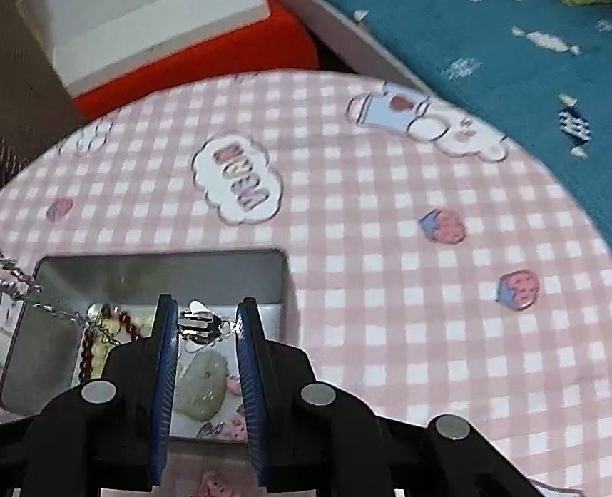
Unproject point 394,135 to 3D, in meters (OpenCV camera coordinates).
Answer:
(0.071, -0.085, 0.332)

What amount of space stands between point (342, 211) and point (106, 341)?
0.581 ft

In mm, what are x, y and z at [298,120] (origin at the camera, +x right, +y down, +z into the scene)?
(-4, -104, 352)

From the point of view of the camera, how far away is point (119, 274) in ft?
0.766

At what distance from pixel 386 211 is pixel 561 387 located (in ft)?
0.544

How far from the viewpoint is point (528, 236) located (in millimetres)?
274

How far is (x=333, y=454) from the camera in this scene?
68 mm

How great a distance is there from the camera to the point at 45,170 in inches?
13.94

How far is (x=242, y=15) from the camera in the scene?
1.061 m

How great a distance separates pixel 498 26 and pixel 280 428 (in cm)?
106.2

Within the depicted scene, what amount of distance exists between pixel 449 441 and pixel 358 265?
209 mm

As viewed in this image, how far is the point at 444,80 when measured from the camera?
778mm

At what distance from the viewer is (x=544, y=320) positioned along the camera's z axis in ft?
0.798

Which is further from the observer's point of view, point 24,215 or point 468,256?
point 24,215

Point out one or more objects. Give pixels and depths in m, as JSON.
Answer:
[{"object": "tin", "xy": [269, 268], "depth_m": 0.225}, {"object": "worktop", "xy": [419, 306], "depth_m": 0.259}, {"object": "pale green stone pendant", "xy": [203, 389], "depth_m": 0.235}, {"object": "small pink charm", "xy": [217, 495], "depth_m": 0.205}, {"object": "small metal clip", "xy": [201, 321], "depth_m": 0.132}]

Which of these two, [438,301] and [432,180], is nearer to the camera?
[438,301]

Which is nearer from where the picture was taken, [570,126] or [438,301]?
[438,301]

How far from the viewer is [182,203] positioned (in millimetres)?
317
